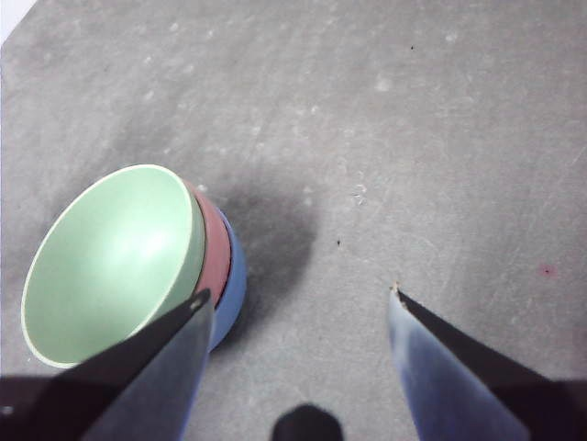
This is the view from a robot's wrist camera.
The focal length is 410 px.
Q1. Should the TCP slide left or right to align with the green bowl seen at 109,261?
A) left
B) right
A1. A

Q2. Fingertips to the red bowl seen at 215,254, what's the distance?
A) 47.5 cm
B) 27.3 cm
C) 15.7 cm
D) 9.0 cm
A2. C

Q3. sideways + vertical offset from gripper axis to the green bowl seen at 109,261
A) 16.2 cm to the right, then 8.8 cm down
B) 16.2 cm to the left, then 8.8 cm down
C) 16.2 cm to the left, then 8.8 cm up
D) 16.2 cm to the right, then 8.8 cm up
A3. B

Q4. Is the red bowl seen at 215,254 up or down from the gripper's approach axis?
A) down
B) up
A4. A

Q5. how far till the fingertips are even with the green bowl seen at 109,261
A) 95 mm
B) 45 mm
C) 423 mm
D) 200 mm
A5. D

